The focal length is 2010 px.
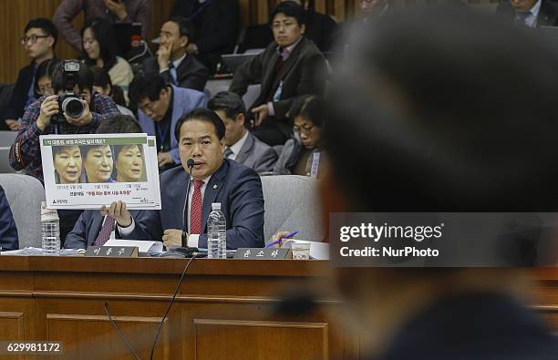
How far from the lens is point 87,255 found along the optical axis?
7.37 metres

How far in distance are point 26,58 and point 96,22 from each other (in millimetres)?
3110

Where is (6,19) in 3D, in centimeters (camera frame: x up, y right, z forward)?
(146, -248, 1833)

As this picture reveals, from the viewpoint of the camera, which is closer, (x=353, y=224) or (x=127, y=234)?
(x=353, y=224)

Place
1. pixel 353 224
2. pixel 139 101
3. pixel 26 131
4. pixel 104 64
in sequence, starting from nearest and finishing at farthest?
pixel 353 224
pixel 26 131
pixel 139 101
pixel 104 64

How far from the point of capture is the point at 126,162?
26.0ft

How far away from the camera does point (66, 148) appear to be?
7.89 m

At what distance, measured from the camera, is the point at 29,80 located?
14539 mm

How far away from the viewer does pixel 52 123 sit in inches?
380

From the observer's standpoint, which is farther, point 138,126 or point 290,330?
point 138,126

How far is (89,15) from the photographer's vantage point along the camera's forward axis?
1700 centimetres

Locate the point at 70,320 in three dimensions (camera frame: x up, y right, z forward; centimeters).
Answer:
(-50, -74, 714)

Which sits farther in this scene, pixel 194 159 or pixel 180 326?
pixel 194 159

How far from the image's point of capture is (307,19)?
592 inches

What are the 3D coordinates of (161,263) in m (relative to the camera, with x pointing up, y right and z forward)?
(-0.29, -0.41, 7.03)

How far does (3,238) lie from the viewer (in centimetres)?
871

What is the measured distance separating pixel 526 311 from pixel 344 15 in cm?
1599

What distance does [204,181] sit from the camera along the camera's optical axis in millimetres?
8672

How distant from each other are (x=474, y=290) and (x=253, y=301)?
5.49 meters

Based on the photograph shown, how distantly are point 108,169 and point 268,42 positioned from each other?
8282 millimetres

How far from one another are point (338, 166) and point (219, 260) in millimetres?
5590

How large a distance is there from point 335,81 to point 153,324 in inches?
223

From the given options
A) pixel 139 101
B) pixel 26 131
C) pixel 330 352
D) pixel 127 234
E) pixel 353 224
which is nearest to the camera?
pixel 353 224
